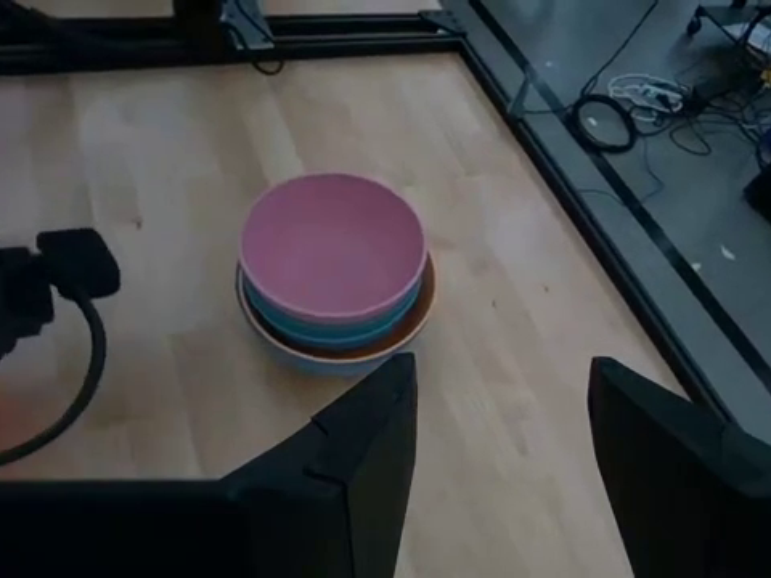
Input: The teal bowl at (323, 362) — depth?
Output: Around 42.0 centimetres.
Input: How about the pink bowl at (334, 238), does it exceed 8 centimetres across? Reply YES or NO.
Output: YES
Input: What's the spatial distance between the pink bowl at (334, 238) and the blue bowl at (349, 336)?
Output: Roughly 10.4 centimetres.
